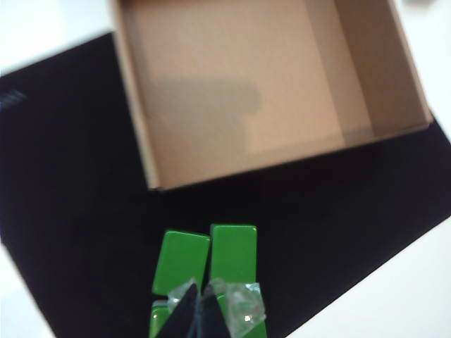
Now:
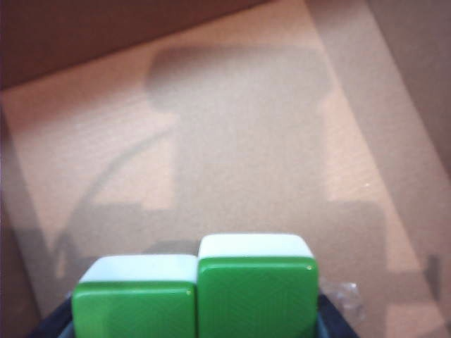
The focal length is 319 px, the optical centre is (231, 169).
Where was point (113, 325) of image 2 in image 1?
moved
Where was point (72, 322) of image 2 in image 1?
on the gripper
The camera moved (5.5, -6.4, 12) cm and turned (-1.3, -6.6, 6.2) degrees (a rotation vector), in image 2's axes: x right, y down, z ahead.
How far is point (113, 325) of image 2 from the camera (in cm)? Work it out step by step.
Match in image 1: it moved, so can't triangulate
Estimated depth ≈ 8.1 cm
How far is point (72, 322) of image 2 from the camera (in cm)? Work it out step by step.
Match in image 1: it moves with the camera, so can't triangulate
Estimated depth ≈ 7.9 cm
